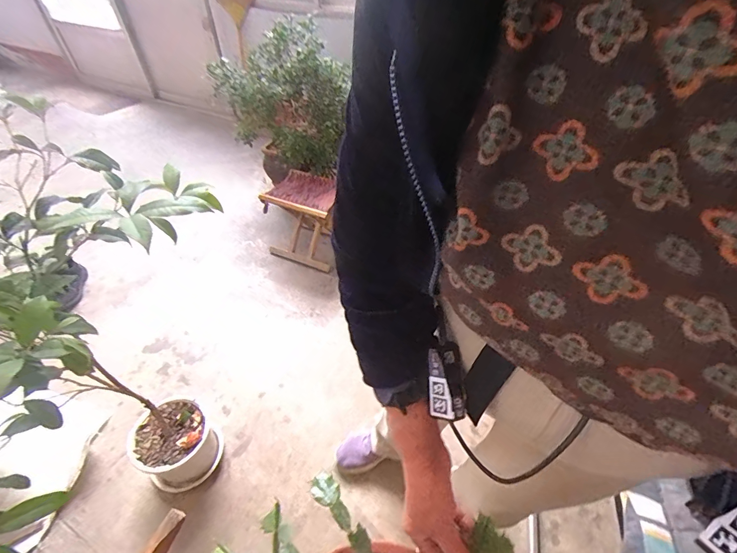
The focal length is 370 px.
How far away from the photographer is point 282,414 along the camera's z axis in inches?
45.45

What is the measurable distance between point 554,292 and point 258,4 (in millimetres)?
2632

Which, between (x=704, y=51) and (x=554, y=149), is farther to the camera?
(x=554, y=149)

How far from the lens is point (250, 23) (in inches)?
88.29

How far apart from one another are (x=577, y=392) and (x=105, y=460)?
1.26 m

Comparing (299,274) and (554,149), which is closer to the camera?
(554,149)

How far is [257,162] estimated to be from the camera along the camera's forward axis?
7.740 ft

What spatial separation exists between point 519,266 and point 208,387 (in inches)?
49.39

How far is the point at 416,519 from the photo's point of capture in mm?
369

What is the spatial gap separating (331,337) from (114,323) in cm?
80.3

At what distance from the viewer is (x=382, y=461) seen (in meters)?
1.03

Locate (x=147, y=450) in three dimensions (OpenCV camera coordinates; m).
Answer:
(-0.548, 0.431, 0.918)

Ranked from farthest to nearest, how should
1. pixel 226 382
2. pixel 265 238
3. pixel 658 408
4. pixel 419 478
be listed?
pixel 265 238 → pixel 226 382 → pixel 419 478 → pixel 658 408

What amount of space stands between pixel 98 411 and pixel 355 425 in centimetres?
76.0

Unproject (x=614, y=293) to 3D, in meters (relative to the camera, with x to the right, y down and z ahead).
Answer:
(0.112, 0.008, 0.169)

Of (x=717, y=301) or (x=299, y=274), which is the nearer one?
(x=717, y=301)

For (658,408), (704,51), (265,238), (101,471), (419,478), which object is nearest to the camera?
(704,51)

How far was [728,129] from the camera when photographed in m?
0.11

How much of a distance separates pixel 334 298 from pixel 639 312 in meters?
1.36

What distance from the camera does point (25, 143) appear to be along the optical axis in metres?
0.56

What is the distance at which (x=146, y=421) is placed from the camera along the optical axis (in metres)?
0.96

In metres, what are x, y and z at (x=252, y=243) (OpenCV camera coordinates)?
(-0.547, -0.154, 1.751)

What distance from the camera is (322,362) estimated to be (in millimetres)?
1295
